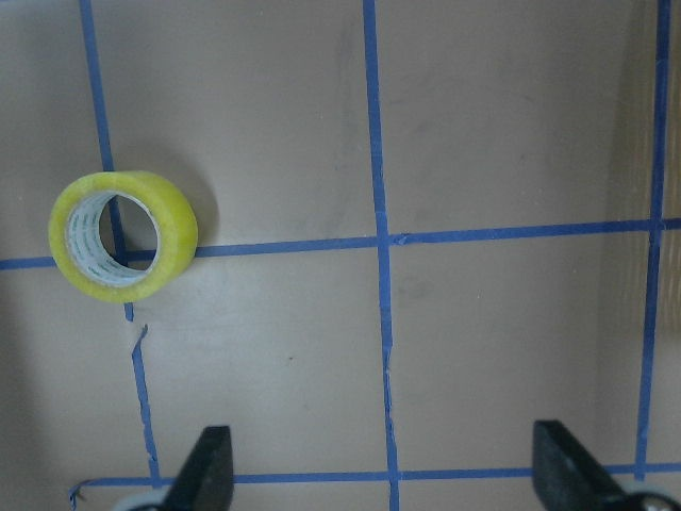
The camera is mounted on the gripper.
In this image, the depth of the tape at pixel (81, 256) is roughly 42.6cm.
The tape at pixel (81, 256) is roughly 12.0cm across.
